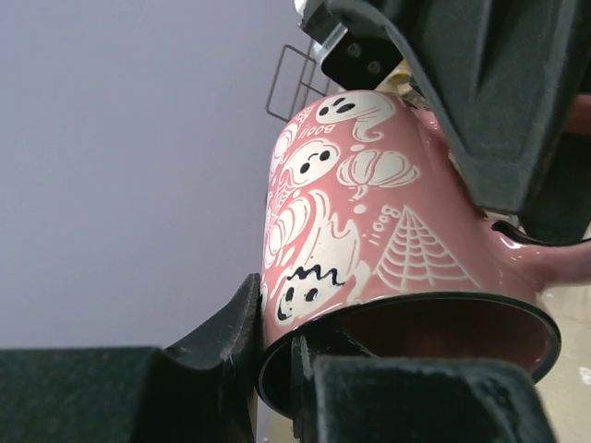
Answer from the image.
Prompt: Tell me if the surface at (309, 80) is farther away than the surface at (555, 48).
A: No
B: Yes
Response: B

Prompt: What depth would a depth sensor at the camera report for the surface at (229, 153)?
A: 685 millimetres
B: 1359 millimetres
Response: A

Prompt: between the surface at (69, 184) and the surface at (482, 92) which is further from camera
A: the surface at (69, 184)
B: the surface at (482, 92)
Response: A

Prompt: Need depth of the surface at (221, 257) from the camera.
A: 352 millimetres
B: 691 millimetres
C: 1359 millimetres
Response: B

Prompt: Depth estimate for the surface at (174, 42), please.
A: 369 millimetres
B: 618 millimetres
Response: B

